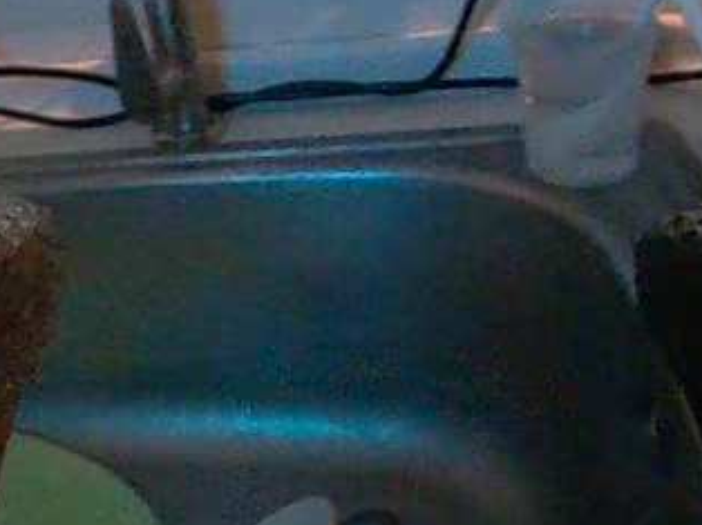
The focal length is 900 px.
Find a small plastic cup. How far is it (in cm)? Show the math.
Position in the image: (584, 54)
Endpoints: (524, 101), (646, 85)
Span in pixels = √((646 - 524)² + (101 - 85)²) = 123 px
Physical span ≈ 5.6 cm
Depth = focal length × physical span / span in pixels = 900 × 5.6 / 123 = 41.0 cm
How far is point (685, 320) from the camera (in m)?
0.09
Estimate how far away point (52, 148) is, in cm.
54.9
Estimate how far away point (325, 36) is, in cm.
54.9
